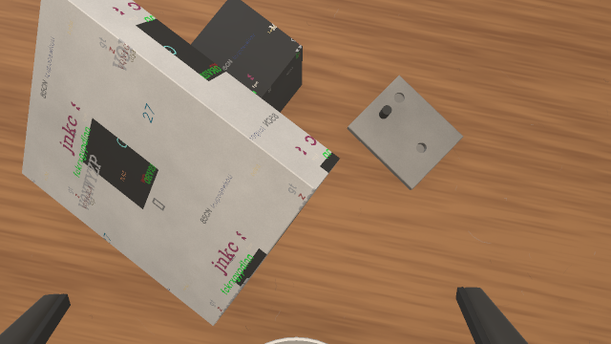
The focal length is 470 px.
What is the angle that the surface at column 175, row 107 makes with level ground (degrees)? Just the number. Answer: 44
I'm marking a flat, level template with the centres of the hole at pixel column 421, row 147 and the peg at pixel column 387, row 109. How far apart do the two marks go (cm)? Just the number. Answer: 4
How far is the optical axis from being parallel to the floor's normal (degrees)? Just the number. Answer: 6
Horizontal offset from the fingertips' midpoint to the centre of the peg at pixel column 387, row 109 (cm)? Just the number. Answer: 12
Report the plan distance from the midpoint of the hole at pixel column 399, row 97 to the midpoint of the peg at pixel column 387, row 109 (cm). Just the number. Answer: 2
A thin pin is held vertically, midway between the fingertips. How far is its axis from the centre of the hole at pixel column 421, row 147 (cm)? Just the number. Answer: 12
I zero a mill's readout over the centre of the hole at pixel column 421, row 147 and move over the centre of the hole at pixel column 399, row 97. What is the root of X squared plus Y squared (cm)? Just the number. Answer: 4
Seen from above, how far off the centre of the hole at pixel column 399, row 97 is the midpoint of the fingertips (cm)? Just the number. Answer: 14
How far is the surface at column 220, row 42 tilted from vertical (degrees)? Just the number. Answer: 90
